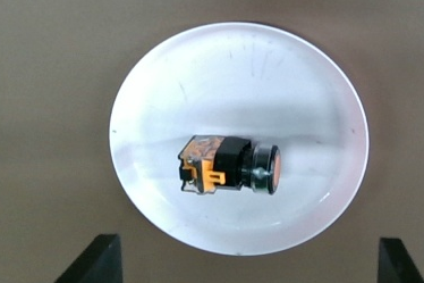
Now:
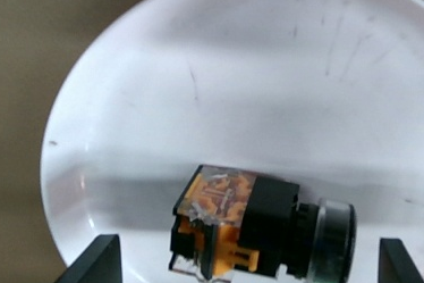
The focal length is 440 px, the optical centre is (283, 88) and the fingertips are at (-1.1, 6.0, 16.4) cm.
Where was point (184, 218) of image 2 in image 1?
[184, 161]
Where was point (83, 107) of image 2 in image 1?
[126, 112]
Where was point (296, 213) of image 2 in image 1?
[242, 152]
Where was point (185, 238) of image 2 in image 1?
[186, 171]
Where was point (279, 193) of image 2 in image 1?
[235, 143]
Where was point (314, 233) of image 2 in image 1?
[252, 162]
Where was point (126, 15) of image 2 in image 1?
[140, 61]
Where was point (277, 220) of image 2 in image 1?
[232, 155]
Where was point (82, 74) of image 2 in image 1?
[123, 96]
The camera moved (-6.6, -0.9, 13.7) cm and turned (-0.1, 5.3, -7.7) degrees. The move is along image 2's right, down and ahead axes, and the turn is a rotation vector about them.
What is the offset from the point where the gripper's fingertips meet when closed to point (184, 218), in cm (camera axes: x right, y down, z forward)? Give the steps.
In image 1: (184, 161)
Lens distortion: small
Without the rotation = (184, 161) rotated by (0.1, -5.3, 7.7) degrees = (131, 145)
Shift in y = 145 − 218 = -73 px
Pixels from centre = 145 − 88 = 57 px
Depth = (focal length × move down − pixels from centre × move ahead) ÷ shift = (440 × (-0.9) − 57 × 13.7) ÷ (-73) = (-396 − 780.9) ÷ (-73) = -1176.9 ÷ (-73) = 16.1 cm
Right of the camera = (x − centre x) × depth ÷ focal length = (184 − 283) × 16.1 ÷ 440 = -3.6 cm
Down from the camera = (y − centre y) × depth ÷ focal length = (218 − 88) × 16.1 ÷ 440 = 4.8 cm
Offset = (right, down, depth) − fingertips = (-3.6, 4.8, 16.1) − (-1.1, 6.0, 16.4) = (-2.5, -1.2, -0.3) cm
If I closed now, would that point be between the fingertips? maybe
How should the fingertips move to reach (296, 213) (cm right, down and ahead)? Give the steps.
In image 1: (242, 152)
Lens distortion: small
Without the rotation = (242, 152) rotated by (0.1, -5.3, 7.7) degrees = (192, 143)
Shift in x = 192 − 296 = -104 px
Pixels from centre = 192 − 283 = -91 px
Depth = (focal length × move right − pixels from centre × move ahead) ÷ shift = (440 × (-6.6) − (-91) × 13.7) ÷ (-104) = (-2904 − (-1246.7)) ÷ (-104) = -1657.3 ÷ (-104) = 15.9 cm
Right of the camera = (x − centre x) × depth ÷ focal length = (296 − 283) × 15.9 ÷ 440 = 0.5 cm
Down from the camera = (y − centre y) × depth ÷ focal length = (213 − 88) × 15.9 ÷ 440 = 4.5 cm
Offset = (right, down, depth) − fingertips = (0.5, 4.5, 15.9) − (-1.1, 6.0, 16.4) = (1.6, -1.5, -0.5) cm
If I closed now, would that point be between the fingertips? maybe
